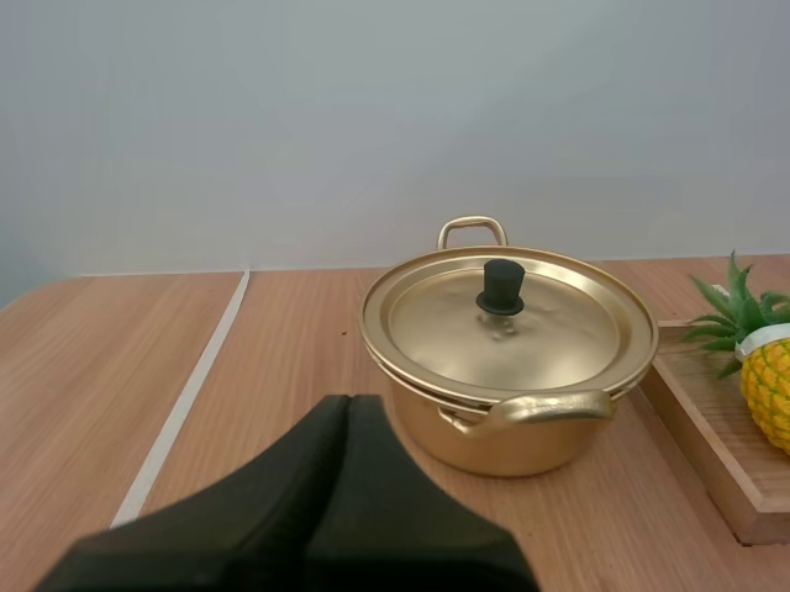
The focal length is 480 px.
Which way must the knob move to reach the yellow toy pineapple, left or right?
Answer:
right
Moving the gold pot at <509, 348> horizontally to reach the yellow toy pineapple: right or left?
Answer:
right
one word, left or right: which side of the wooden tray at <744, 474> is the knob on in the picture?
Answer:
left
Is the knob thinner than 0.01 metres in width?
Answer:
no
